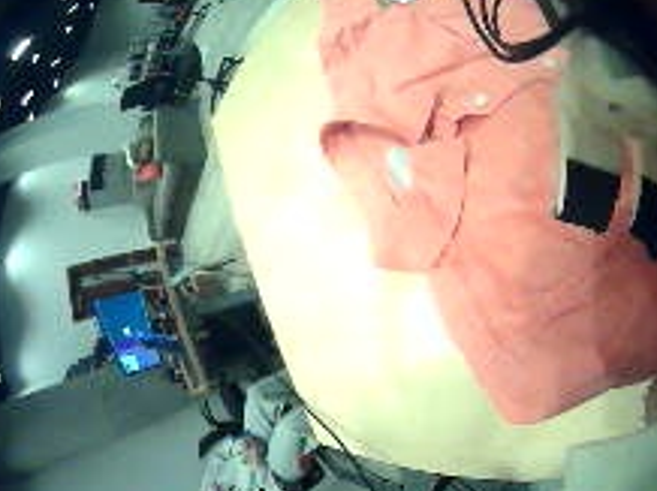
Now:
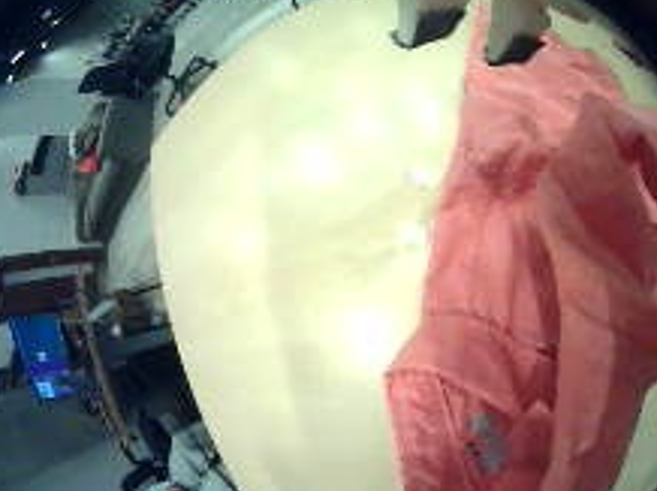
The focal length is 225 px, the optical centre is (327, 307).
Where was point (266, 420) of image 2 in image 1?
[314, 285]
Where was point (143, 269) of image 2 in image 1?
[218, 253]
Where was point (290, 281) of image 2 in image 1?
[321, 162]
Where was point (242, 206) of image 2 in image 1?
[286, 131]
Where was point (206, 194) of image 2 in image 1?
[261, 135]
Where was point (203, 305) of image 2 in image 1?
[266, 211]
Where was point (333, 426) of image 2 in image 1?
[361, 264]
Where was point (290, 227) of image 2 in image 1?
[316, 129]
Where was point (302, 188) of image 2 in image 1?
[320, 104]
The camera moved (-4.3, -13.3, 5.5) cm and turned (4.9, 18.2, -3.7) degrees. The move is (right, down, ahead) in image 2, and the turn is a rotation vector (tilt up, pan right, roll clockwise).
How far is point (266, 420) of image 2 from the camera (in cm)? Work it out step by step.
Match in image 1: (314, 285)
Lens distortion: too large to triangulate
Estimated depth ≈ 22.7 cm
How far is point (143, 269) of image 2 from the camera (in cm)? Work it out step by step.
Match in image 1: (218, 253)
Lens distortion: too large to triangulate
Estimated depth ≈ 192.4 cm
